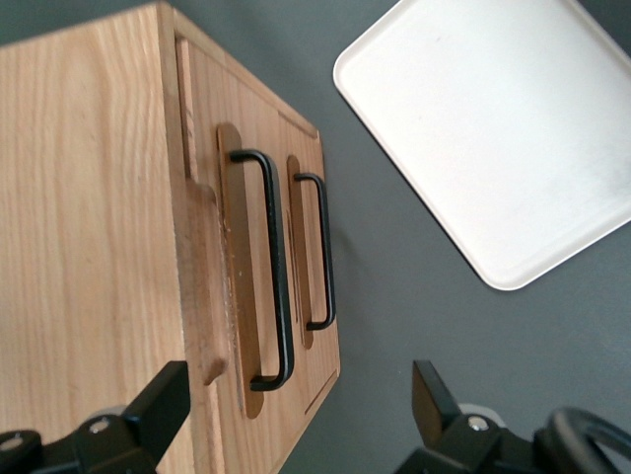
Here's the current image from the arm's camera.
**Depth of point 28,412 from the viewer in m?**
Roughly 0.261 metres.

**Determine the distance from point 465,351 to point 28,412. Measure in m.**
The distance is about 0.458 metres.

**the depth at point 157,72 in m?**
Approximately 0.216 metres.

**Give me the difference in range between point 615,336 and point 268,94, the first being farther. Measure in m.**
The gap is 0.079 metres.

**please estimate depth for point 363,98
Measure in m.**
Its depth is about 0.519 metres.

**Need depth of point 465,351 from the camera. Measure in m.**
0.495 metres.

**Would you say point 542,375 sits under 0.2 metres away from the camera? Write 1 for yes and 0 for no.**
0

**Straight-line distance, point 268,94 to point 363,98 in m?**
I'd say 0.196 metres.

